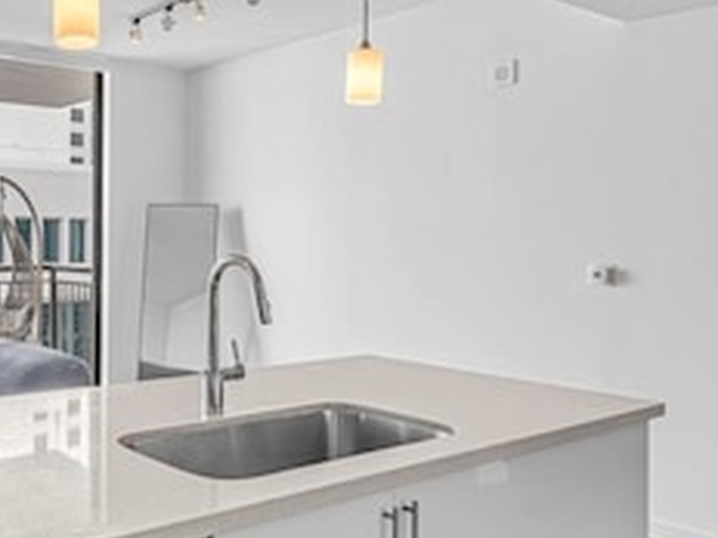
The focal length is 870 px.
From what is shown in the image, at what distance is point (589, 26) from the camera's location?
431 cm

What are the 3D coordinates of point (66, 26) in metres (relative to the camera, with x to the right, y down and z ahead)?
(-0.69, -0.57, 1.94)

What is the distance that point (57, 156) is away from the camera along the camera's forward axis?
5770 mm

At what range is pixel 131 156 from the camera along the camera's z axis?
19.3 ft

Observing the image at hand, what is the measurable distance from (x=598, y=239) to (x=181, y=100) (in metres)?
3.22

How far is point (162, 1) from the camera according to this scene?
4.40 meters

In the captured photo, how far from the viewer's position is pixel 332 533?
62.4 inches

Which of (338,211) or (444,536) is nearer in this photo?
(444,536)

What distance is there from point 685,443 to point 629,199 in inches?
41.5

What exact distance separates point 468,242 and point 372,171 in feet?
2.48

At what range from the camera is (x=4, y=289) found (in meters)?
5.45

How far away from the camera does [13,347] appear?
3896 mm

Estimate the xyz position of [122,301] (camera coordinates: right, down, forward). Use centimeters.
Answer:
(-166, 23, 585)

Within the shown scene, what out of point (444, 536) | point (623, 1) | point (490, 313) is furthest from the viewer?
point (490, 313)

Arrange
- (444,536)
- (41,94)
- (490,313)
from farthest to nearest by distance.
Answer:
(41,94), (490,313), (444,536)

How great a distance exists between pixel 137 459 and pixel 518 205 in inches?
127

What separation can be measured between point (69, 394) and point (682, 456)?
9.35ft

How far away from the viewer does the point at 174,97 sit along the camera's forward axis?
6193 millimetres

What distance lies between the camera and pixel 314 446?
2270 millimetres

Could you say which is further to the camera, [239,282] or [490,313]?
[239,282]

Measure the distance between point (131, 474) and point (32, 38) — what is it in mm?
4190

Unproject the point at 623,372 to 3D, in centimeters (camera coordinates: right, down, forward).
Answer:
(109, 45, 428)

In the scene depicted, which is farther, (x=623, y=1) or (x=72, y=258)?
(x=72, y=258)
